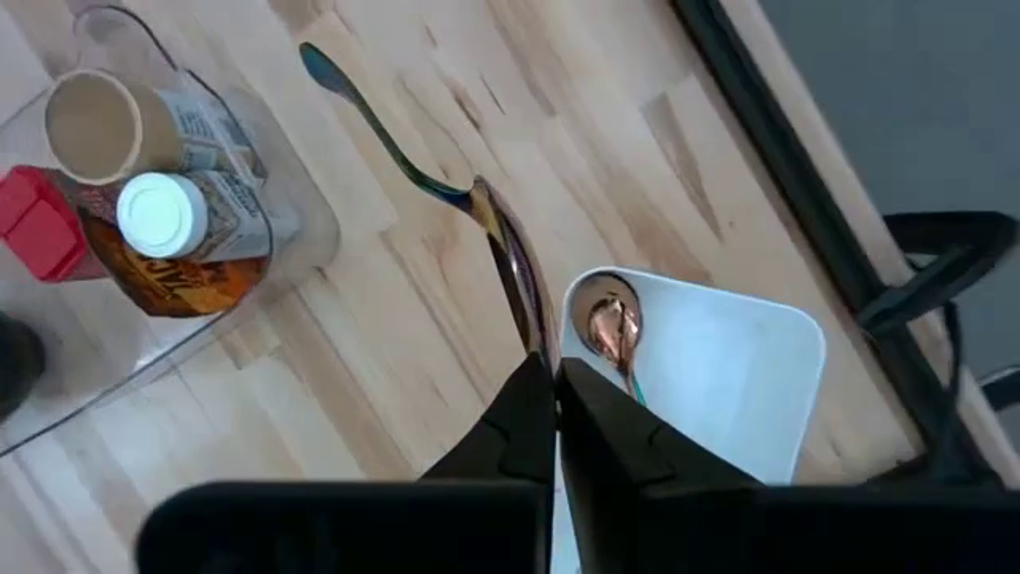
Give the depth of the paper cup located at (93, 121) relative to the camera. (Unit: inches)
10.7 inches

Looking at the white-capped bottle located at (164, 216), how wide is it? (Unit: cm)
5.1 centimetres

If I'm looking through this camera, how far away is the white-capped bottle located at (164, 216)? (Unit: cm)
27.3 centimetres

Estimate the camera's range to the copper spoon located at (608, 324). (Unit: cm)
32.1 centimetres

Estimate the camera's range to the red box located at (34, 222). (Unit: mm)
312 millimetres

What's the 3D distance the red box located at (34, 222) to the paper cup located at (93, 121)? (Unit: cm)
9.4 centimetres

